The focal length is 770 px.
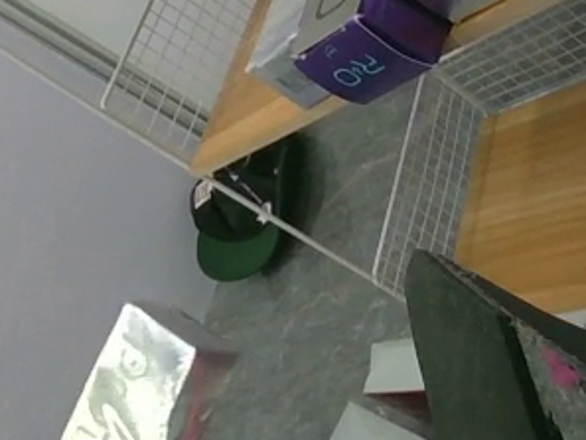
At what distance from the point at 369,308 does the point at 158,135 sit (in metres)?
0.463

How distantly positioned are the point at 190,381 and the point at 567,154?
361mm

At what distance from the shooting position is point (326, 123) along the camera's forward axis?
3.038 feet

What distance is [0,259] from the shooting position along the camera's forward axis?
2.913 ft

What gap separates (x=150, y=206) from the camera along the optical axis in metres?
1.012

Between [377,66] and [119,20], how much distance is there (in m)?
0.687

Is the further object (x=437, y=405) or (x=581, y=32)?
(x=581, y=32)

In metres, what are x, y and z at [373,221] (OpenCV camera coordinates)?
(0.075, 0.001, 0.754)

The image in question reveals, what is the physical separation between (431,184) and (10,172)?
1.684ft

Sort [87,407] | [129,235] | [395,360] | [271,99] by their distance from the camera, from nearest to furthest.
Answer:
[87,407] → [271,99] → [395,360] → [129,235]

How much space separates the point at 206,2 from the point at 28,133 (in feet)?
0.937

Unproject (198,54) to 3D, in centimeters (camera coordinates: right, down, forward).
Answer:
(-11.7, -20.5, 93.5)

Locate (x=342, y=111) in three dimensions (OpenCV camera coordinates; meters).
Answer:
(0.056, -0.128, 0.907)

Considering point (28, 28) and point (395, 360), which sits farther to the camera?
point (28, 28)

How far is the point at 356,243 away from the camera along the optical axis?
2.502ft

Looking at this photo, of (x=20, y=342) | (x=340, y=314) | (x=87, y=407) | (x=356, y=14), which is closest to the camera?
(x=356, y=14)

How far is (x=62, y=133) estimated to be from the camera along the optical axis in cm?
95.8

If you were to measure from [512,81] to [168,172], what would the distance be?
1.735 feet

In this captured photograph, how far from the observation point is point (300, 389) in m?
0.725

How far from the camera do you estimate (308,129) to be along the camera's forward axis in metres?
0.958

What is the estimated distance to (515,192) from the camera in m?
0.599

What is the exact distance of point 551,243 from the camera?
0.549m
